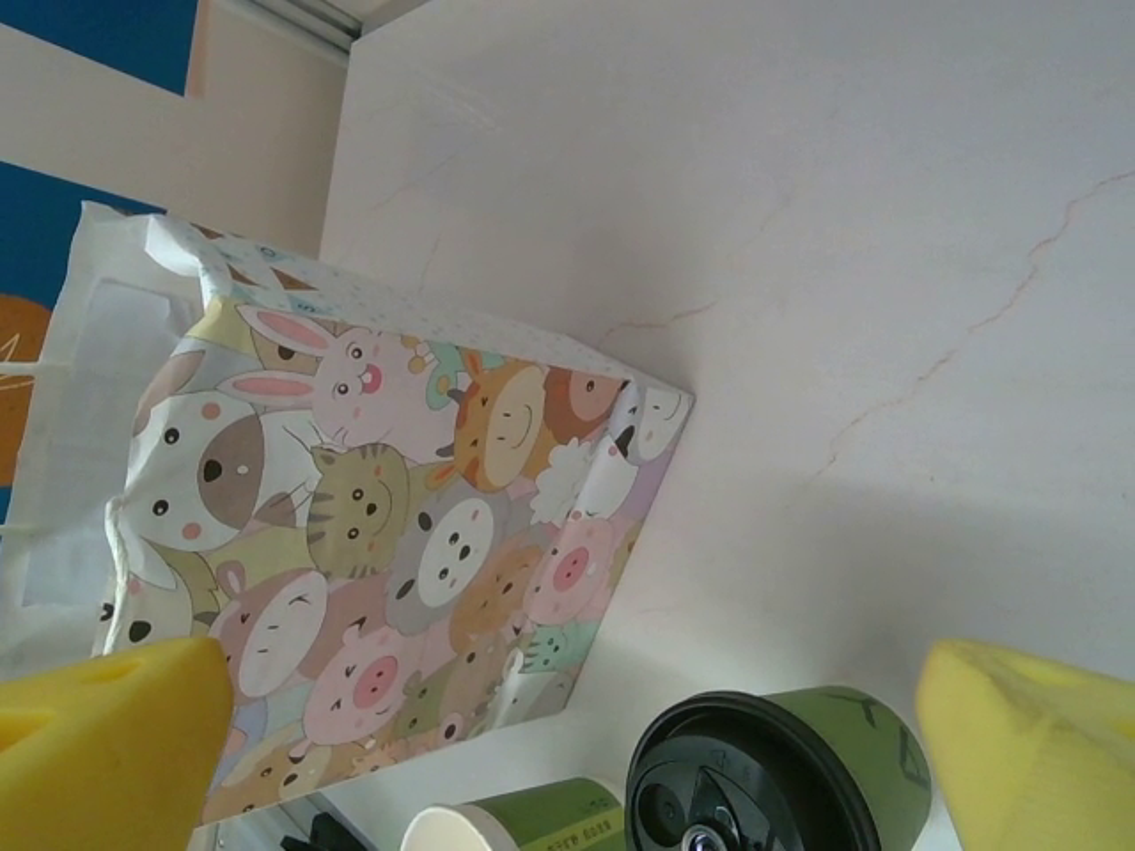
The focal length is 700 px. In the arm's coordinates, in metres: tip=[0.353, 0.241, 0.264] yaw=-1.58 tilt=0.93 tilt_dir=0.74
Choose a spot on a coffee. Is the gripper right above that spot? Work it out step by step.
Coffee: at (781, 780)
Where the gripper would land: (995, 589)
Offset right in the picture ≈ -0.036 m
Offset up in the picture ≈ -0.052 m
Picture right, in the arm's axes = (cos(yaw), sin(yaw)) = (cos(-1.58), sin(-1.58)) = (-0.009, -1.000)
Picture up, in the arm's axes = (-sin(yaw), cos(yaw)) = (1.000, -0.009)
Move = offset right * picture right + offset up * picture up = -0.036 * (-0.009, -1.000) + (-0.052) * (1.000, -0.009) = (-0.052, 0.036) m
Target = tip + move = (0.353, 0.241) + (-0.052, 0.036) = (0.301, 0.277) m
Distance to move = sqrt((-0.052)^2 + 0.036^2) = 0.063 m
Lined up (within 0.02 m)? 0.063 >= 0.02, so no
